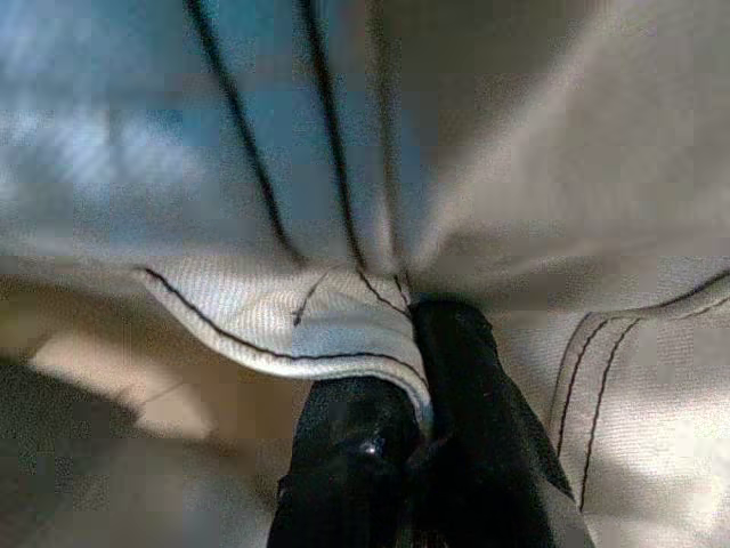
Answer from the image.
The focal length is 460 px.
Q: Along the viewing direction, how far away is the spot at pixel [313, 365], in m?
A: Roughly 0.065 meters
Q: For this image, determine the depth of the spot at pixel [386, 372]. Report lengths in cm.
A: Roughly 6.4 centimeters
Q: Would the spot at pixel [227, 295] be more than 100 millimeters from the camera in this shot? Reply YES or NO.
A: NO
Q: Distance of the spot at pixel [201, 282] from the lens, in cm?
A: Roughly 7.1 centimeters
